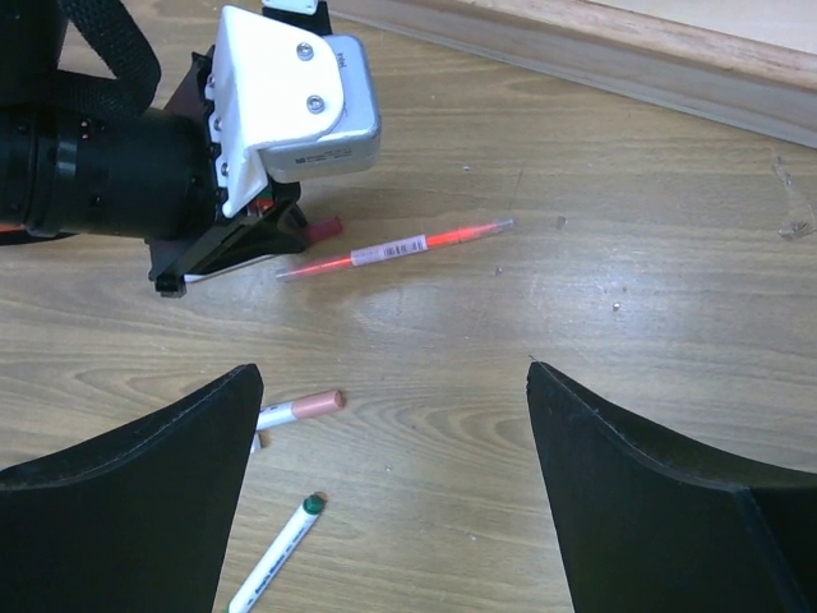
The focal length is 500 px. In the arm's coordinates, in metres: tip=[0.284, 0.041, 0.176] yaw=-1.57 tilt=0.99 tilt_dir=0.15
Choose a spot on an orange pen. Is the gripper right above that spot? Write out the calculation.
Orange pen: at (418, 243)
Where the gripper would land: (460, 367)
Offset right in the picture ~ -0.025 m
Offset up in the picture ~ 0.078 m
Picture right, in the arm's axes = (cos(yaw), sin(yaw)) = (cos(-1.57), sin(-1.57)) = (0.001, -1.000)
Picture up, in the arm's axes = (-sin(yaw), cos(yaw)) = (1.000, 0.001)
Move = offset right * picture right + offset up * picture up = -0.025 * (0.001, -1.000) + 0.078 * (1.000, 0.001) = (0.078, 0.025) m
New position = tip + move = (0.284, 0.041) + (0.078, 0.025) = (0.362, 0.066) m
Length of the move = sqrt(0.078**2 + 0.025**2) = 0.082 m
Lined up (within 0.02 m)? 0.082 >= 0.02, so no
